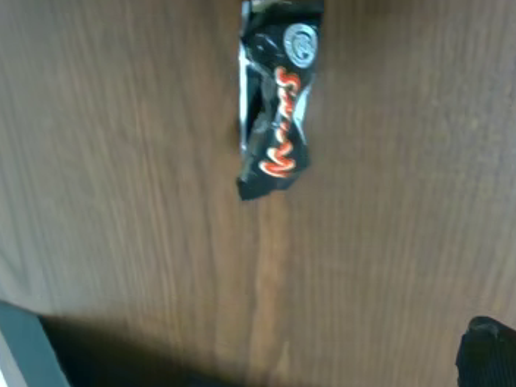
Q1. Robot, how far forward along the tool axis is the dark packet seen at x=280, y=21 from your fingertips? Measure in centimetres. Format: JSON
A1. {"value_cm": 10.7}

